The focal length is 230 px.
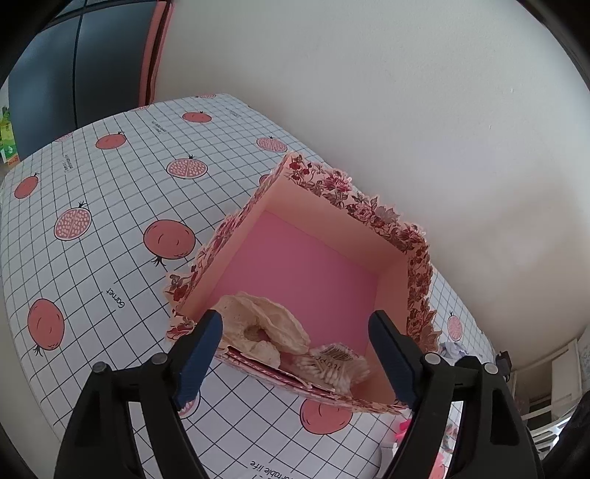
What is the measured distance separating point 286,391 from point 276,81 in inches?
25.02

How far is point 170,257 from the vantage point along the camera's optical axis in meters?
0.234

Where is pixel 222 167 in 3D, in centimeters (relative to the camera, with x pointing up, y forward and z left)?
(14.2, 34.7, 11.8)

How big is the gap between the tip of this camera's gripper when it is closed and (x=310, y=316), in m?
0.138

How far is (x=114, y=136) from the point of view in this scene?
11.40 inches

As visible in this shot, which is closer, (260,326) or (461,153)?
(260,326)

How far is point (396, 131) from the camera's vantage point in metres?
0.375

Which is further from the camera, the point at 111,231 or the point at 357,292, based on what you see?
the point at 357,292

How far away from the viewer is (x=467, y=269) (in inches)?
17.61

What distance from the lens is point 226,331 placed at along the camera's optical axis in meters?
0.183

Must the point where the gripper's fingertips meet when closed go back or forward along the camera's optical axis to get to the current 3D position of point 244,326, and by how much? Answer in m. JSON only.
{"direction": "forward", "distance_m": 0.067}

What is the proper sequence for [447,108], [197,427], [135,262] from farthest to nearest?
[447,108] > [135,262] > [197,427]

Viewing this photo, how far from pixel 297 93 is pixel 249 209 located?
41.8cm

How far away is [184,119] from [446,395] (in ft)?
1.819

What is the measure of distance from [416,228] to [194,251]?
279 mm

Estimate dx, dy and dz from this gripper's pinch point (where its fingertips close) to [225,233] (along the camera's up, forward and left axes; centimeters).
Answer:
(4.9, 4.0, 5.2)

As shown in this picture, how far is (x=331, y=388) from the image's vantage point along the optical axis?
179 millimetres

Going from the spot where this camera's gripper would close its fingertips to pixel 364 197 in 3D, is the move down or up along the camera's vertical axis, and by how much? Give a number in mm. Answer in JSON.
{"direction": "up", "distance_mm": 102}

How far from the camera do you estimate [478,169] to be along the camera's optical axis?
32.3 cm

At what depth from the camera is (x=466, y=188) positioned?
0.362 m

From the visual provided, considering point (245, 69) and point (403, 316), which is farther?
point (245, 69)

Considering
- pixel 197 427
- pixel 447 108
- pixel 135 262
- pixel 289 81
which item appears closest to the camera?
pixel 197 427

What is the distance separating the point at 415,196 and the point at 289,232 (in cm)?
31.2

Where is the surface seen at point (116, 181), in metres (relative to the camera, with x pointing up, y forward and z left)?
(0.105, 0.249, 0.261)

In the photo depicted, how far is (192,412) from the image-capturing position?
157mm

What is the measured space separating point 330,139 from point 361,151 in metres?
0.079

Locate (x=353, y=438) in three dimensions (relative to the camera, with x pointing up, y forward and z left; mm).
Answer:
(-219, 194, -71)
